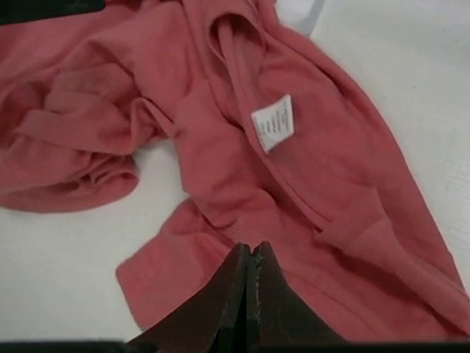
[INFO] TCP to the white label at column 274, row 119 along tool axis (cm): 14.1
[INFO] end effector lateral offset to the white label at column 274, row 119 (cm; count right as positive): 0.9
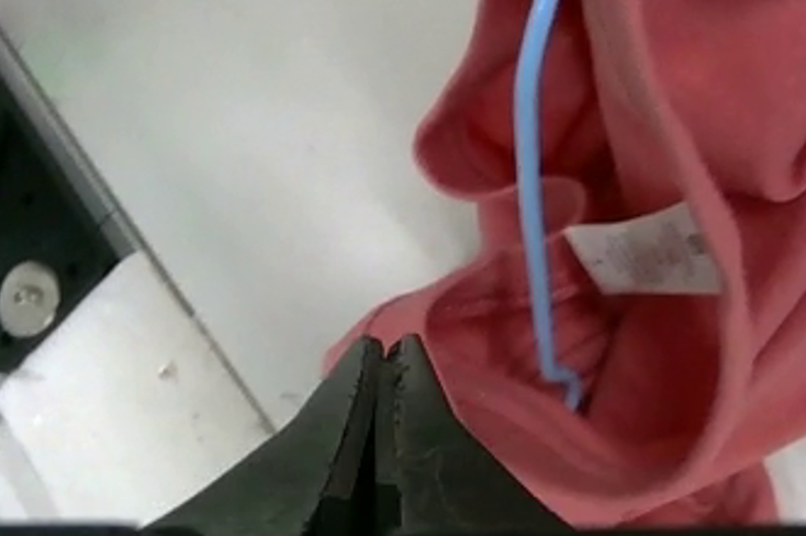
[INFO] TCP to the white label at column 651, row 254 along tool axis (cm): 6.3
[INFO] end effector lateral offset to the white label at column 651, row 254 (cm; count right as positive): 6.1
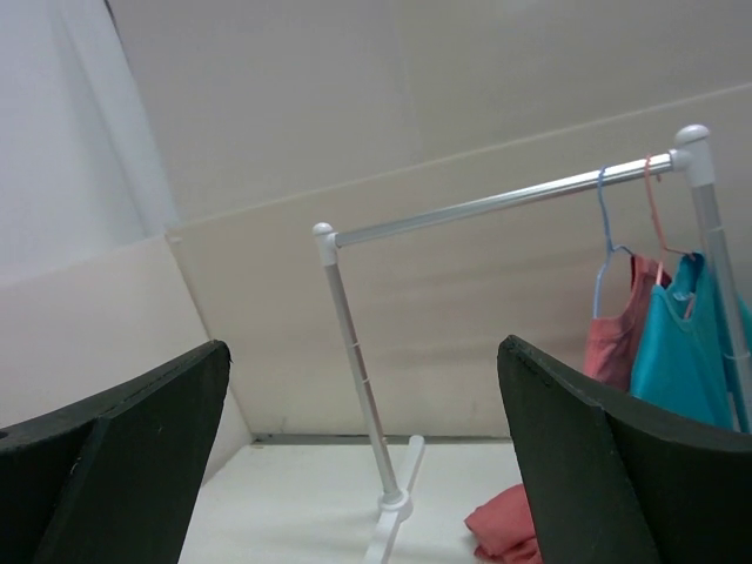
[INFO] TCP to the teal shirt at column 679, row 370 along tool axis (cm): 14.2
[INFO] end effector lateral offset to the teal shirt at column 679, row 370 (cm; use signs: + is right): 30.1
